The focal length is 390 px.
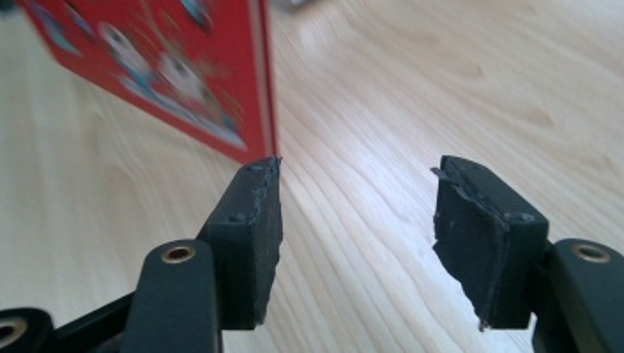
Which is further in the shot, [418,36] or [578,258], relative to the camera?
[418,36]

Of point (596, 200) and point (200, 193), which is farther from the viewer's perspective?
point (200, 193)

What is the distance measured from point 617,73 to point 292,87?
19.0cm

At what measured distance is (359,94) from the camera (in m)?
0.240

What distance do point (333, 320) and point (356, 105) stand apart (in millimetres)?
126

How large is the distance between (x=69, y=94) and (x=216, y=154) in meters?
0.166

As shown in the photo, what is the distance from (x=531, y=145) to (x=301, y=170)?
0.124 m

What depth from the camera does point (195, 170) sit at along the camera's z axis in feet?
0.790

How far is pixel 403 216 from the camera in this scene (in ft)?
0.632

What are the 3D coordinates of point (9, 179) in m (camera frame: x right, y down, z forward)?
(-0.216, 0.002, 0.283)

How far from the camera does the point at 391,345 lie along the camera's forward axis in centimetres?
16.5

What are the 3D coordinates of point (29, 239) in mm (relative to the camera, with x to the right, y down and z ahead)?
(-175, 39, 246)

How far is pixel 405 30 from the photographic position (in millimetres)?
259

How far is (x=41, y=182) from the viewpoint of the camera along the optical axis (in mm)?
271

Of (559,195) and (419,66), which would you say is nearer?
(559,195)

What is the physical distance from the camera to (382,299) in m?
0.175

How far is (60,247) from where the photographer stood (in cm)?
23.5
